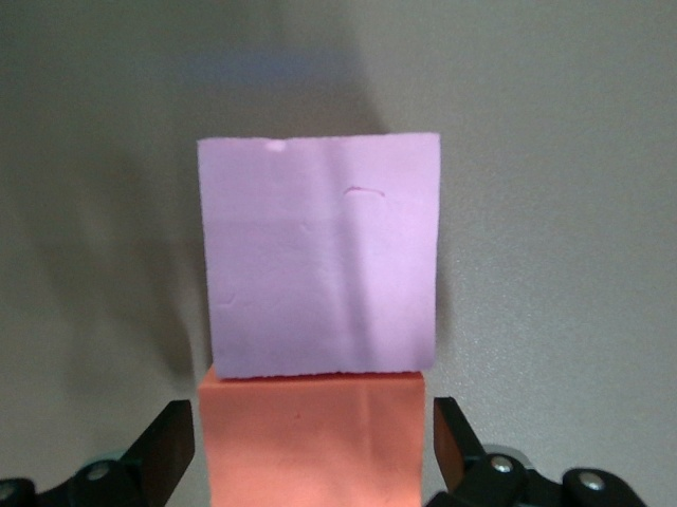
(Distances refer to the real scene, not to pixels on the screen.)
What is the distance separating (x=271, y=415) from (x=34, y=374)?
0.434ft

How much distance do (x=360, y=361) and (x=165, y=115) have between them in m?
0.120

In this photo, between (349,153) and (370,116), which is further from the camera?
(370,116)

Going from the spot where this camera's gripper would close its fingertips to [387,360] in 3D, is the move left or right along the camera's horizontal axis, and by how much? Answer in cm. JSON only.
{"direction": "right", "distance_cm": 2.3}

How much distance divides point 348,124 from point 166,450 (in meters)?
0.128

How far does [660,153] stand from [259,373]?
16.6cm

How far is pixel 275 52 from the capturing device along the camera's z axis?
0.500 ft

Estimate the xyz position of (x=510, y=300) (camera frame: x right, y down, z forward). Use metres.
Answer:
(0.069, 0.018, 0.165)

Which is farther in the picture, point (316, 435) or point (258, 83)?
point (258, 83)

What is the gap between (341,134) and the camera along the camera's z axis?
0.157m

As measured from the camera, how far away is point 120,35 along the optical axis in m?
0.153

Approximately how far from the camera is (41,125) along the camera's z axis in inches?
6.27

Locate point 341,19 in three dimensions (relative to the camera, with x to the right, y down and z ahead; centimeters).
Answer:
(0.0, -8.7, 15.0)

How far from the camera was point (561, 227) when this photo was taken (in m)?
0.160

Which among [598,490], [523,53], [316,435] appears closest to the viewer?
[598,490]

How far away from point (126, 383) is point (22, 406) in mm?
49

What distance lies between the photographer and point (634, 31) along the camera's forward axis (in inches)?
5.80

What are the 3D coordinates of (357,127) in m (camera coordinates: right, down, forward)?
(0.006, -0.049, 0.156)

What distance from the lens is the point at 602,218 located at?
15.9cm

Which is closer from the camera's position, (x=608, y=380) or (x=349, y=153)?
(x=349, y=153)

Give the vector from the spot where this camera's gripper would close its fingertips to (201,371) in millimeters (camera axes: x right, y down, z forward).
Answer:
(-48, -10, 9)

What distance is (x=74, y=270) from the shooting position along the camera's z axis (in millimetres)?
168

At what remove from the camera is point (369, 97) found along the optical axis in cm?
15.4

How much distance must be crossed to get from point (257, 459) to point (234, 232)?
64 millimetres

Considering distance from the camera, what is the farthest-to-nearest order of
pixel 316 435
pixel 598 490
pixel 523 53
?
pixel 523 53, pixel 316 435, pixel 598 490

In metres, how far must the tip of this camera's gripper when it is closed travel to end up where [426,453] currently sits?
0.057

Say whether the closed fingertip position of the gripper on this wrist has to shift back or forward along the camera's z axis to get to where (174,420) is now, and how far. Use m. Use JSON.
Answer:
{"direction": "back", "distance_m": 0.031}
